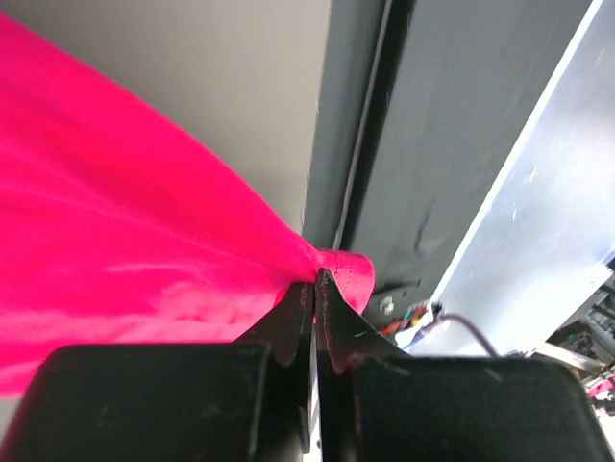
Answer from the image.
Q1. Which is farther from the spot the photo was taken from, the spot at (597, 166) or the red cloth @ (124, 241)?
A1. Looks like the spot at (597, 166).

